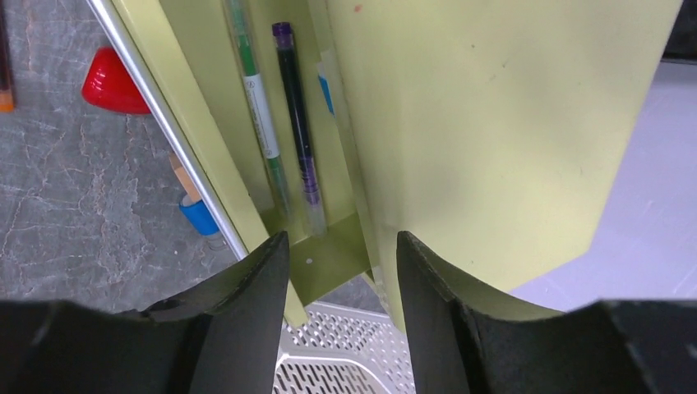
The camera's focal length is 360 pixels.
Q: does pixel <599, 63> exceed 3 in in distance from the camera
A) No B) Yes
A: B
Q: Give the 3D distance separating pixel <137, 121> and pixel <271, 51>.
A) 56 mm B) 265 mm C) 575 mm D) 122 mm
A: D
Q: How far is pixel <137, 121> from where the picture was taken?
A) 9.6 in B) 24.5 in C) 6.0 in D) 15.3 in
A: A
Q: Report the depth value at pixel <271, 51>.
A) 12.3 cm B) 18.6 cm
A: B
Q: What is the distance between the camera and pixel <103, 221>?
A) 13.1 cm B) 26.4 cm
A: B
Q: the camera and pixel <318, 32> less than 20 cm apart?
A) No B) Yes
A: B
